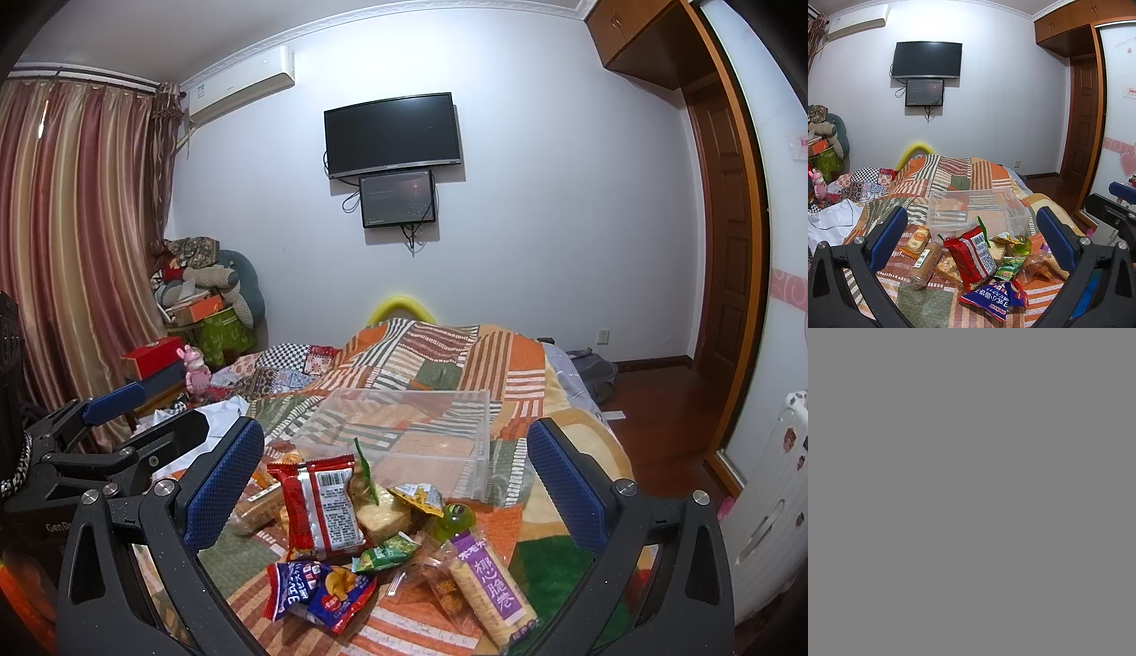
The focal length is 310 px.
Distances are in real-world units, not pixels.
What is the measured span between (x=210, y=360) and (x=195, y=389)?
21.86 inches

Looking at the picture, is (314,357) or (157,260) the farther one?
(157,260)

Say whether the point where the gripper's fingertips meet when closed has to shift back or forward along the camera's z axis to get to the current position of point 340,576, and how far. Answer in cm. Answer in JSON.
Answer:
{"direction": "forward", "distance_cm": 7.3}

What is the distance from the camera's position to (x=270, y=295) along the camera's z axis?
1896 mm

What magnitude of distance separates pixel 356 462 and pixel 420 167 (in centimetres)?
154.6

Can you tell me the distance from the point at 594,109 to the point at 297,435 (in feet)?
7.018

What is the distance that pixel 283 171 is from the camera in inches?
64.28

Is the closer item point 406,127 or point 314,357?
point 314,357

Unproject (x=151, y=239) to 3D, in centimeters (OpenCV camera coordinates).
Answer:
(-172.0, -68.1, 163.9)

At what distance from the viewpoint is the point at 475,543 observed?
0.715ft

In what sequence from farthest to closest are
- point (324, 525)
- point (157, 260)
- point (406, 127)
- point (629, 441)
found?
point (157, 260)
point (406, 127)
point (629, 441)
point (324, 525)

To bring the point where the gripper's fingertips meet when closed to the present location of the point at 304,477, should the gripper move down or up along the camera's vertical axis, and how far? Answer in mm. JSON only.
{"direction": "down", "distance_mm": 104}

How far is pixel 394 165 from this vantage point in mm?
1472

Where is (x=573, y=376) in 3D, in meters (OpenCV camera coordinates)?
(0.481, 0.111, 0.737)

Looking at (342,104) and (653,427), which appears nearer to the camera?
(653,427)

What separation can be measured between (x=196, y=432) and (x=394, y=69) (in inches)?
78.84

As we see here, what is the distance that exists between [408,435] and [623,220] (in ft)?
5.951

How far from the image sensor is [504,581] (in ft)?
0.629

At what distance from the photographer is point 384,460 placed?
0.348 meters

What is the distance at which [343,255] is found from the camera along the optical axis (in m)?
1.746

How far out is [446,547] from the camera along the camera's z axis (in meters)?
0.221

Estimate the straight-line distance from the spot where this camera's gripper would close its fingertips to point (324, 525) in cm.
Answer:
21.1

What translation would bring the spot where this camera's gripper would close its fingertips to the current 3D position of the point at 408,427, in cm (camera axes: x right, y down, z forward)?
(2.1, 11.8, 38.1)

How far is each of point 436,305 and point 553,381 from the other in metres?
1.112

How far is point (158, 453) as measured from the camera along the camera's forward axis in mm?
97

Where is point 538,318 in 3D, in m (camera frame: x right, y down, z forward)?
(0.838, -0.101, 1.681)

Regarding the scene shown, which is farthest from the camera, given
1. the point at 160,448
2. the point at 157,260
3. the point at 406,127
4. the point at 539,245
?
the point at 157,260
